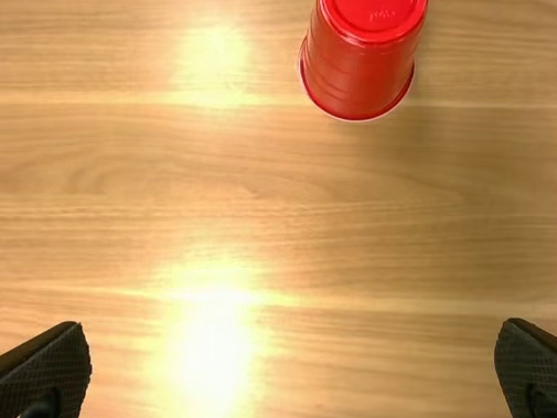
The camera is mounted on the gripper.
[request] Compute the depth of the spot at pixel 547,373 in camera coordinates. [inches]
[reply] The camera is 2.6 inches from the spot at pixel 547,373.
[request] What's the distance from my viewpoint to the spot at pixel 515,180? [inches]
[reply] Roughly 13.3 inches.
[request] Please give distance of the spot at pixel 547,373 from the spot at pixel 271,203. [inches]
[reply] They're about 11.4 inches apart.
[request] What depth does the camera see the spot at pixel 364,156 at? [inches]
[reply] Around 13.6 inches.
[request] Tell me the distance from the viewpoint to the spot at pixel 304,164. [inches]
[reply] It's 13.8 inches away.
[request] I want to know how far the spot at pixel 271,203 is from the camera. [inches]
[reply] It's roughly 13.8 inches from the lens.
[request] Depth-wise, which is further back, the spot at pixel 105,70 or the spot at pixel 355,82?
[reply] That's the spot at pixel 105,70.
